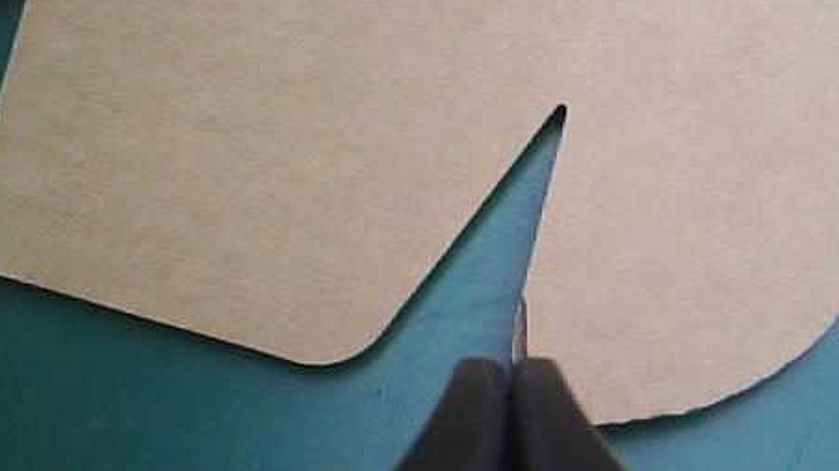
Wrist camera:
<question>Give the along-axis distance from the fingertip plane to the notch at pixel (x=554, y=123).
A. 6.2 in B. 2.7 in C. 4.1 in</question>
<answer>A. 6.2 in</answer>
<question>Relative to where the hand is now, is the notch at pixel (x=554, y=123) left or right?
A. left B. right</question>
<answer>B. right</answer>
